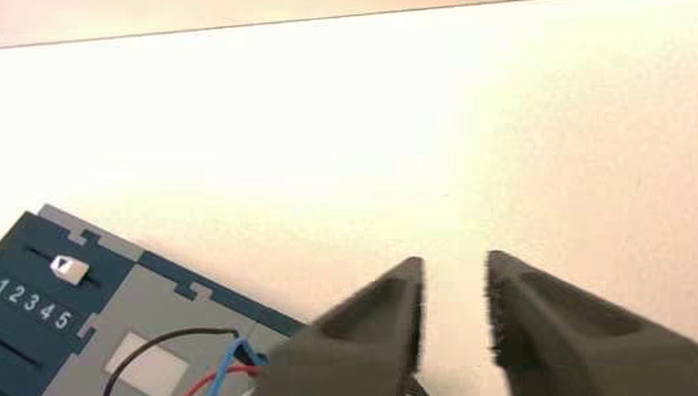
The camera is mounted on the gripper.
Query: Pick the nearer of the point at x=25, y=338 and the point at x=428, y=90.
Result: the point at x=25, y=338
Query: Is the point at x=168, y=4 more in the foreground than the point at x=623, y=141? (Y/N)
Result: N
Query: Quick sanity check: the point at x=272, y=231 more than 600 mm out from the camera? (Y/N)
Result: N
